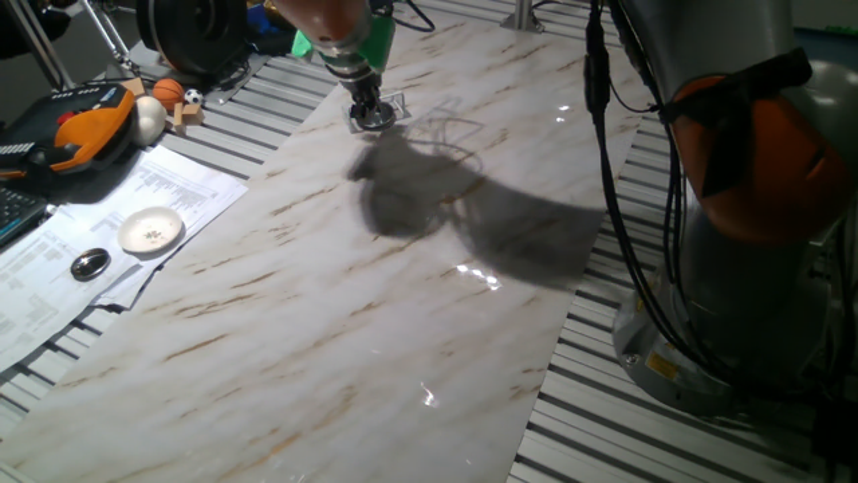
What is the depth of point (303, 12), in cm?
74.8
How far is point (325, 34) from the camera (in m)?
0.802
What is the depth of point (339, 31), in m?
0.803
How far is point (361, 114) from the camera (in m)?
1.028
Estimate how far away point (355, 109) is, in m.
1.028
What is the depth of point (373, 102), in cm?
106.7
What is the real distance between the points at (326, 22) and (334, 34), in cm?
3.7
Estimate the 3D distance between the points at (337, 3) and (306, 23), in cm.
5.7
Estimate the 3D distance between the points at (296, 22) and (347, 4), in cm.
7.2
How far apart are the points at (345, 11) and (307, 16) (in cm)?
4.6
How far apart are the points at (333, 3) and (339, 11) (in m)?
0.019
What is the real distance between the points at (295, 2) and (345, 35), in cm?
10.2
